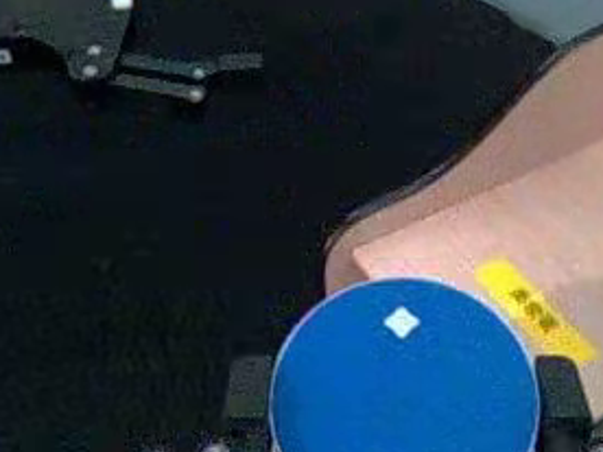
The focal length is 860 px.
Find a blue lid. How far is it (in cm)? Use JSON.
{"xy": [405, 394], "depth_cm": 14.9}
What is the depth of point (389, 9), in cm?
60.2
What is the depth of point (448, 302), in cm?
15.7
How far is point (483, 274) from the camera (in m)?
0.299
